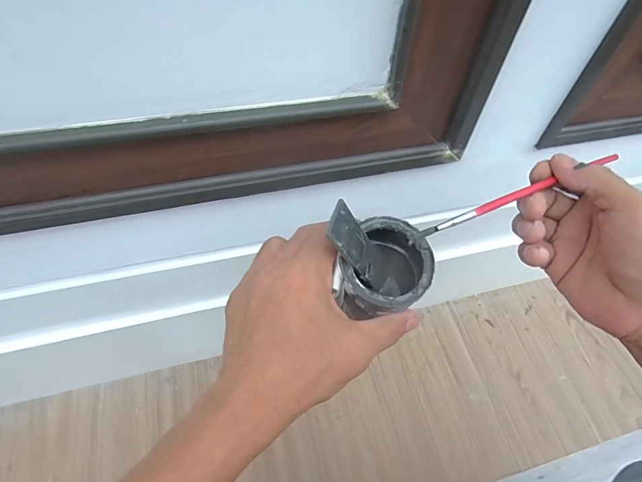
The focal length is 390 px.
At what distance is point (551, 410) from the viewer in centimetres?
64.3

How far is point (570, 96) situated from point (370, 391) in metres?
0.520

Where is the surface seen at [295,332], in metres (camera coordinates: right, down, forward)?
(-0.014, 0.054, 0.233)

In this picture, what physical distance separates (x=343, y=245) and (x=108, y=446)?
596mm

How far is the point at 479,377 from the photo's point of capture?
674 mm

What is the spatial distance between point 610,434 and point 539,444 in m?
0.125

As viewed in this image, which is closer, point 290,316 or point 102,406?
point 290,316

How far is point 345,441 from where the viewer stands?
0.622 m

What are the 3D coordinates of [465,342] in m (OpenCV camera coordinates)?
(0.271, 0.190, 0.709)

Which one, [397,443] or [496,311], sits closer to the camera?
[397,443]

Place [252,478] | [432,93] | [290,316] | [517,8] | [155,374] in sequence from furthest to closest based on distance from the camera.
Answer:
[155,374] → [252,478] → [432,93] → [517,8] → [290,316]

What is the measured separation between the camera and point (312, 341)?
235 mm

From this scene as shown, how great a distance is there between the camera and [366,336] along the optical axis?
0.831 ft

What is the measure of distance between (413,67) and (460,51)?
3.9cm

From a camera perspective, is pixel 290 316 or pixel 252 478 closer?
pixel 290 316

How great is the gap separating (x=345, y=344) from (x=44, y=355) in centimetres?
68.5

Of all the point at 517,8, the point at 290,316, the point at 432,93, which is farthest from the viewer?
the point at 432,93

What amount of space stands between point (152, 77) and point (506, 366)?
1.541 metres

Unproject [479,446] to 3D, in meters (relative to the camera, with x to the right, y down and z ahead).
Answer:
(0.258, 0.333, 0.615)

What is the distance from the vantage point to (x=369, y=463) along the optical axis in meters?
0.603

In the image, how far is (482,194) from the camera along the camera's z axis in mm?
501

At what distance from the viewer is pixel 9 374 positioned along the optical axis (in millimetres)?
678

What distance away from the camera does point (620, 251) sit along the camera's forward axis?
22.8 cm
